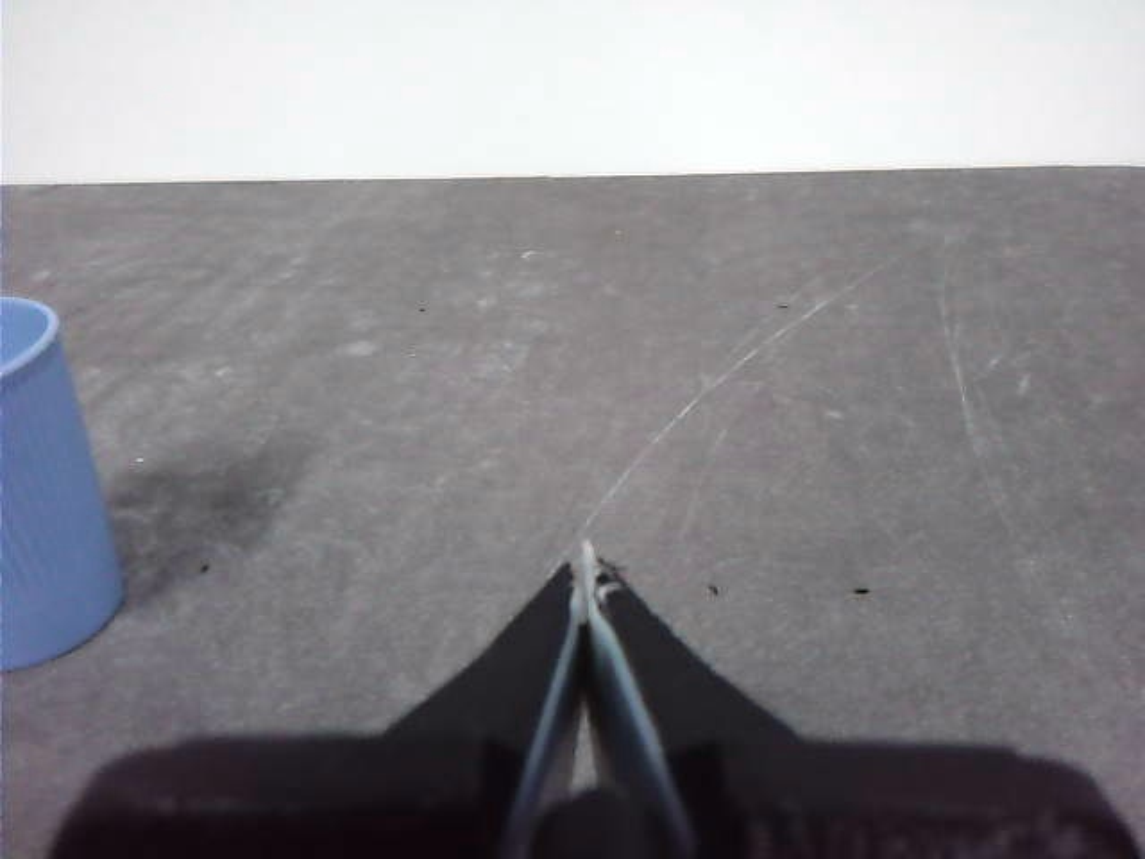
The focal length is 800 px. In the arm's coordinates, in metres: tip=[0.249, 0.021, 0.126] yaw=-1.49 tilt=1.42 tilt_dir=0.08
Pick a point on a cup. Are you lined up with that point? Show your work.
Cup: at (45, 485)
Spot straight below the gripper: below the image
Offset right in the image ≈ -0.169 m
Offset up in the image ≈ 0.107 m
Image right, in the arm's axes = (cos(yaw), sin(yaw)) = (cos(-1.49), sin(-1.49)) = (0.081, -0.997)
Image up, in the arm's axes = (-sin(yaw), cos(yaw)) = (0.997, 0.081)
Move = offset right × image right + offset up × image up = -0.169 × (0.081, -0.997) + 0.107 × (0.997, 0.081) = (0.093, 0.177) m
Goal = tip + move = (0.249, 0.021) + (0.093, 0.177) = (0.342, 0.198) m
Length of the move = √(0.093² + 0.177²) = 0.200 m
Lined up (within 0.02 m)? 0.200 ≥ 0.02, so no
